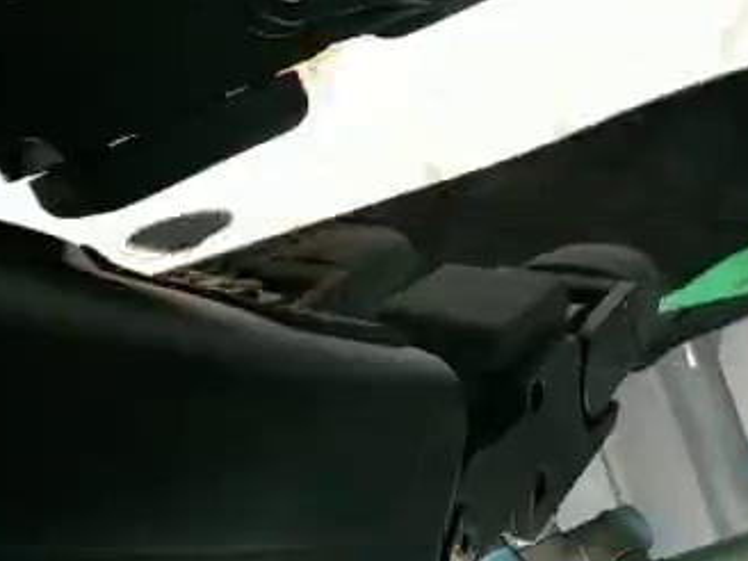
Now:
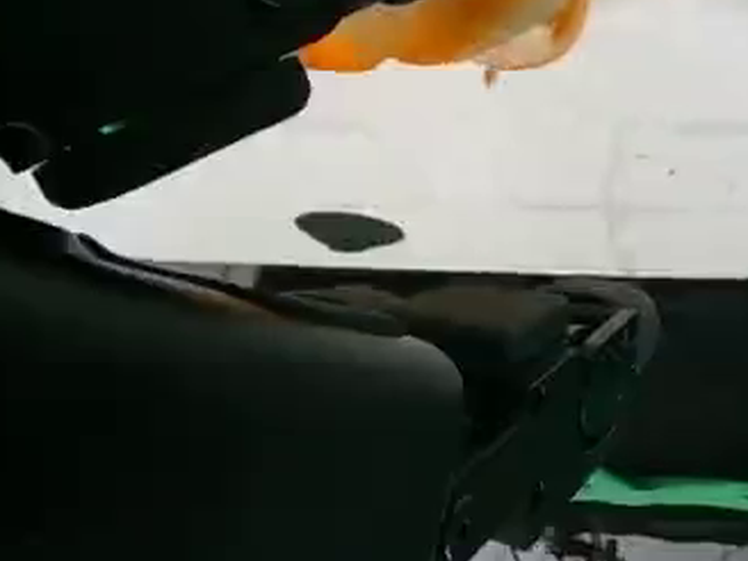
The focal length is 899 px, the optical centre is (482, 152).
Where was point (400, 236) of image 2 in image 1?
[228, 219]
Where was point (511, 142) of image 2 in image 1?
[316, 108]
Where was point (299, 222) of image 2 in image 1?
[133, 241]
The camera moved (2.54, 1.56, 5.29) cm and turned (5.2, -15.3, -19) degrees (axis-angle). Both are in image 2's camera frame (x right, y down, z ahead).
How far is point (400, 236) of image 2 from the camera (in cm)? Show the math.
Same point in image 1: (228, 219)
Lens distortion: small
With the camera's turn undone = (228, 219) rotated by (-5.2, 15.3, 19) degrees = (449, 251)
Disparity in x = 449 − 400 = 49 px
Pixels from centre = 449 − 482 = -33 px
Depth = (focal length × move right − pixels from centre × move ahead) / disparity = (899 × 2.54 − (-33) × 5.29) / 49 = (2283.46 − (-174.57)) / 49 = 2458.03 / 49 = 50.2 cm
